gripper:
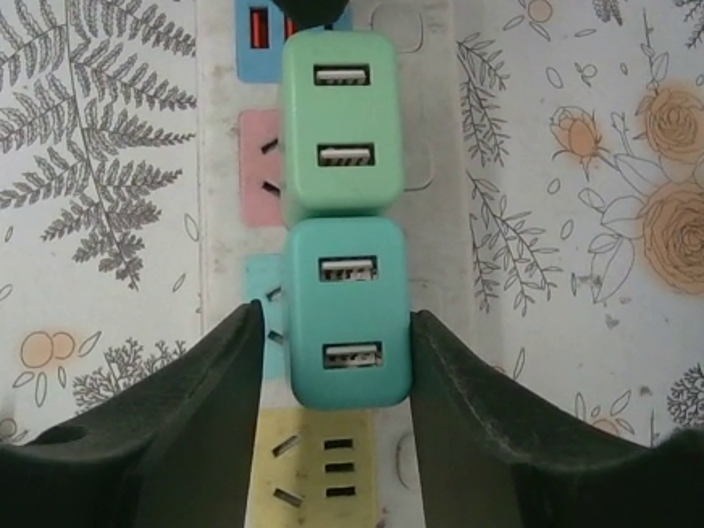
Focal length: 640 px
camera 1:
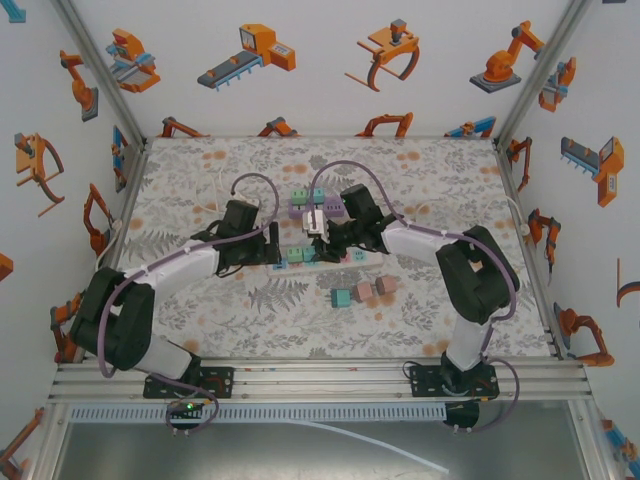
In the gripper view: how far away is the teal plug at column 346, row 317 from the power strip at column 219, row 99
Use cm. approx 8.3 centimetres
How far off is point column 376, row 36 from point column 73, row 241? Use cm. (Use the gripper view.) Roughly 12.0 centimetres in a straight line.
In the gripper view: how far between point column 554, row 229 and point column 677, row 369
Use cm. Somewhere around 6.4 centimetres.
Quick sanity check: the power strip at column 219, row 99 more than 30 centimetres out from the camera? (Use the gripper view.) No.
